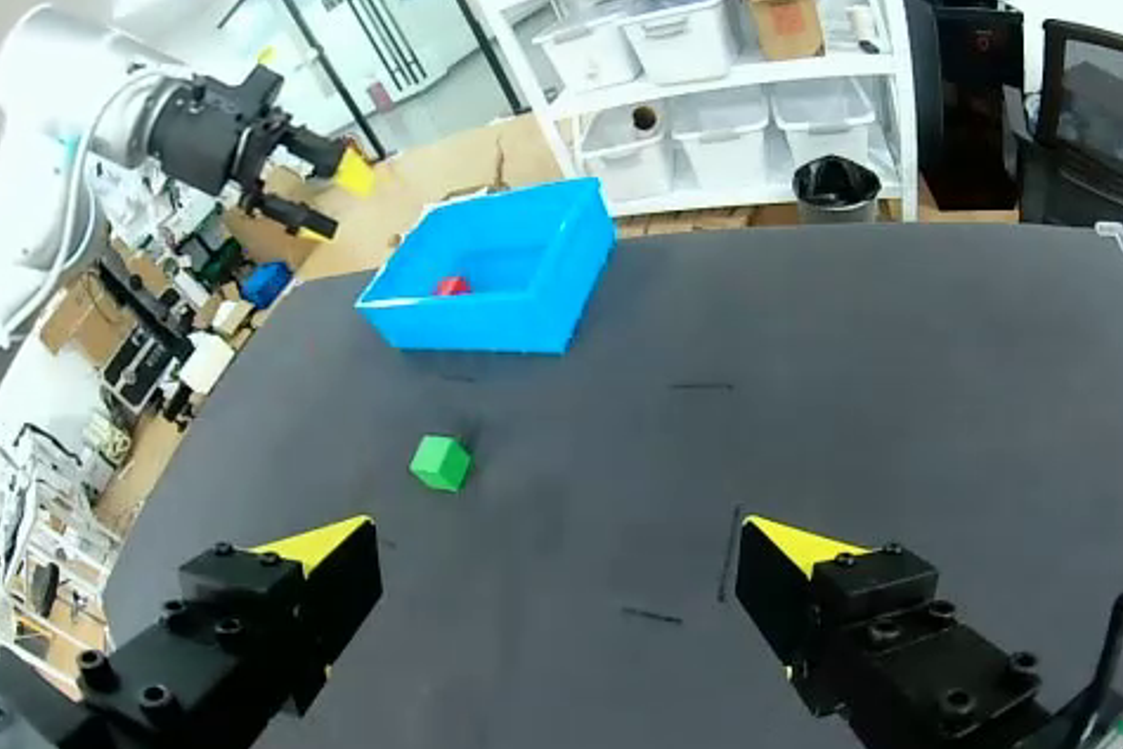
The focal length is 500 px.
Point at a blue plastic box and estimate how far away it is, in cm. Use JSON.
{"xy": [485, 315], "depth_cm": 40.7}
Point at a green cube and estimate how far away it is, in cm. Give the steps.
Pixel: (443, 464)
Edges: (415, 449), (468, 476)
Size in the image = √((468 − 415)² + (476 − 449)²) = 59 px
Actual size ≈ 4.5 cm
Distance = focal length × actual size ÷ size in the image = 500 × 4.5 ÷ 59 = 38.1 cm
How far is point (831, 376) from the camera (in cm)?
30.2
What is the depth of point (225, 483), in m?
0.48
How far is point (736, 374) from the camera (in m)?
0.34
